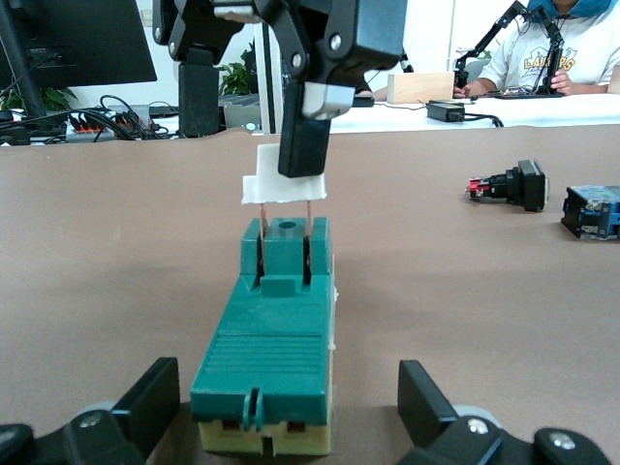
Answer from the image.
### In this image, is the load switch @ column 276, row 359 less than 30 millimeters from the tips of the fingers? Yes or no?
no

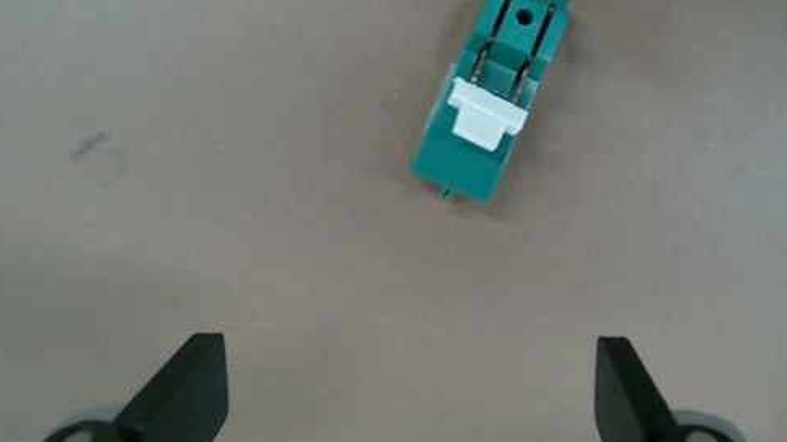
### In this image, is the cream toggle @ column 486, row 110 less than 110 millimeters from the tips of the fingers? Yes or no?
no

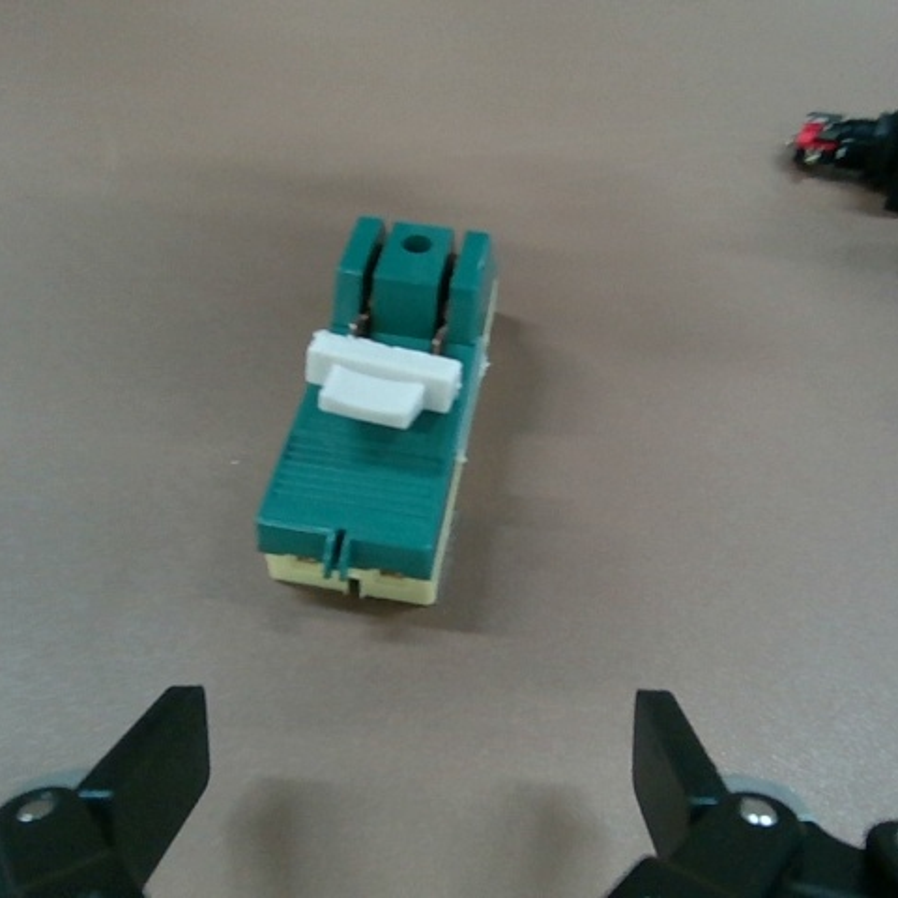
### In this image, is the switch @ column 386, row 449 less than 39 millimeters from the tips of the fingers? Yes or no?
no

